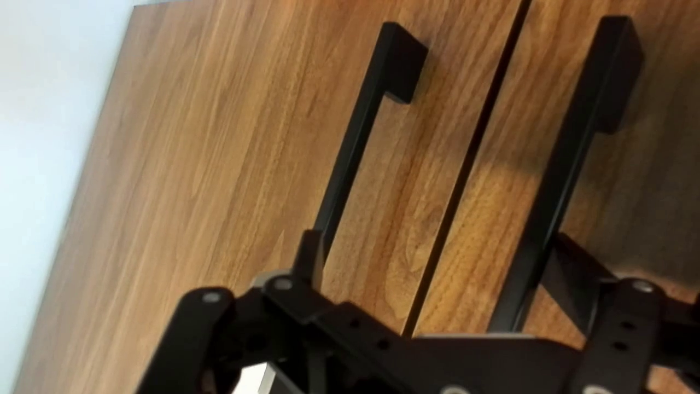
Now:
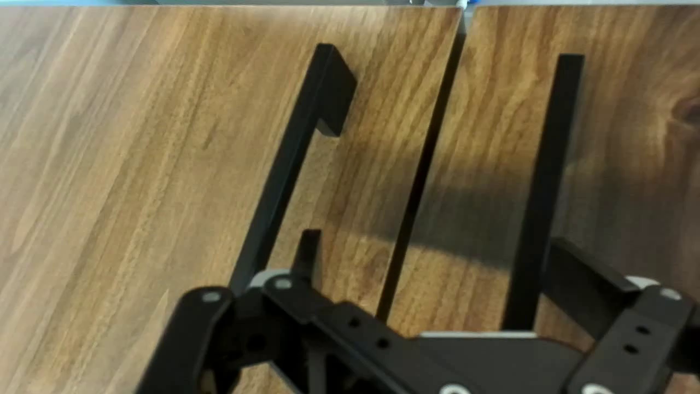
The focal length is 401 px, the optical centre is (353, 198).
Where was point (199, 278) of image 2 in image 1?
[304, 223]
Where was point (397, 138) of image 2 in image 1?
[459, 104]
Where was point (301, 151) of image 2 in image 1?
[366, 123]
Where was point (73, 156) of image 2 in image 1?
[223, 124]
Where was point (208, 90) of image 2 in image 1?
[311, 64]
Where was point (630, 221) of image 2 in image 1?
[680, 190]
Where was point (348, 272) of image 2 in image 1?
[408, 225]
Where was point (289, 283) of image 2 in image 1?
on the gripper
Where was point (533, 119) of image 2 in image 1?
hidden
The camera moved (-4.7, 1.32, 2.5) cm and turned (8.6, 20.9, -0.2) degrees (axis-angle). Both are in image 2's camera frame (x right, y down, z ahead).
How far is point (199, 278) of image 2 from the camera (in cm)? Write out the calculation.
In image 1: (304, 223)
Lens distortion: small
Without the rotation = (304, 223) rotated by (-8.6, -20.9, 0.2) degrees = (137, 292)
Shift in x = 137 - 199 = -62 px
Pixels from centre = 137 - 353 = -216 px
Depth = (focal length * move right - pixels from centre * move ahead) / shift = (401 * (-4.7) - (-216) * 2.5) / (-62) = (-1884.7 - (-540)) / (-62) = -1344.7 / (-62) = 21.7 cm
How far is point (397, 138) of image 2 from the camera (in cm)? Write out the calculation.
In image 1: (459, 104)
Lens distortion: small
Without the rotation = (459, 104) rotated by (-8.6, -20.9, 0.2) degrees = (309, 168)
Shift in x = 309 - 397 = -88 px
Pixels from centre = 309 - 353 = -44 px
Depth = (focal length * move right - pixels from centre * move ahead) / shift = (401 * (-4.7) - (-44) * 2.5) / (-88) = (-1884.7 - (-110)) / (-88) = -1774.7 / (-88) = 20.2 cm
